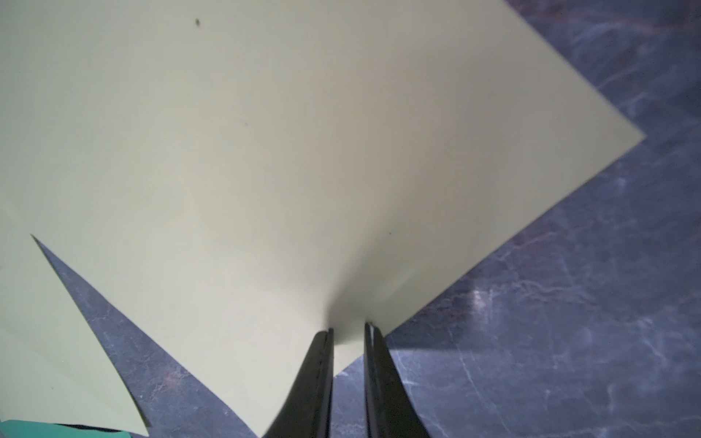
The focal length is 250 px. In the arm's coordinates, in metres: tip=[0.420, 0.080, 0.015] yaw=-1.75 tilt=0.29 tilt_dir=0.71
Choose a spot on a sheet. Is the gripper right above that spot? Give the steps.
Sheet: at (271, 166)
Spot straight below the gripper: (349, 339)
Offset right in the picture ≈ -0.029 m
Offset up in the picture ≈ 0.065 m
Picture right, in the arm's axes = (cos(yaw), sin(yaw)) = (cos(-1.75), sin(-1.75)) = (-0.178, -0.984)
Picture up, in the arm's axes = (-sin(yaw), cos(yaw)) = (0.984, -0.178)
Move = offset right × picture right + offset up × picture up = -0.029 × (-0.178, -0.984) + 0.065 × (0.984, -0.178) = (0.069, 0.017) m
Goal = tip + move = (0.420, 0.080) + (0.069, 0.017) = (0.489, 0.097) m
Length of the move = √(0.069² + 0.017²) = 0.071 m
Lined up (within 0.02 m)? 0.071 ≥ 0.02, so no
